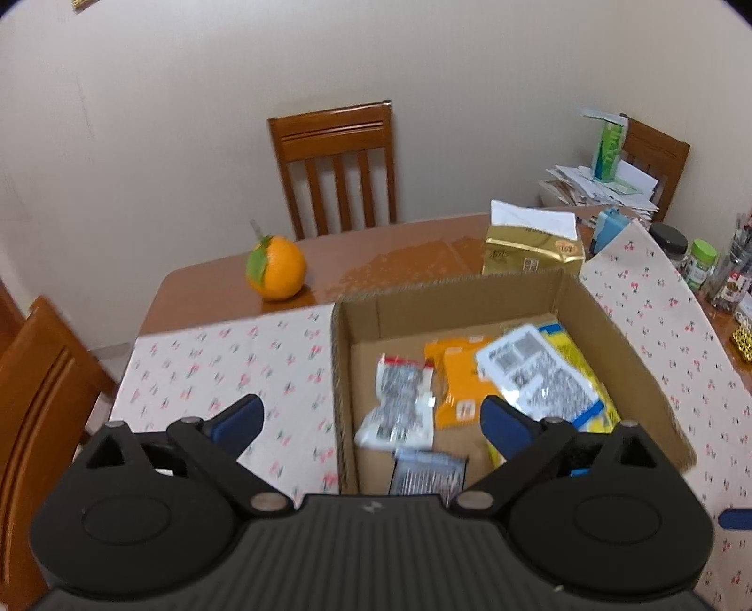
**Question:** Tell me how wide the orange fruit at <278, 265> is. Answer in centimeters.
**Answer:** About 7.7 centimeters.

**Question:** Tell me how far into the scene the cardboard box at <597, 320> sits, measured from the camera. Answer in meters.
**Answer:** About 0.287 meters.

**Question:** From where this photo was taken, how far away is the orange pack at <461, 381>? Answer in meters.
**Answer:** About 0.281 meters.

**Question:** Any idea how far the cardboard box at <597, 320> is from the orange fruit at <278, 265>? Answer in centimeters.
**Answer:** About 36.1 centimeters.

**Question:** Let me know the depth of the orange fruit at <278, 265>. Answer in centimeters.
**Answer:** About 41.3 centimeters.

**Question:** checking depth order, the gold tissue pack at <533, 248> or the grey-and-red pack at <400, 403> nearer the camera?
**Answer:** The grey-and-red pack.

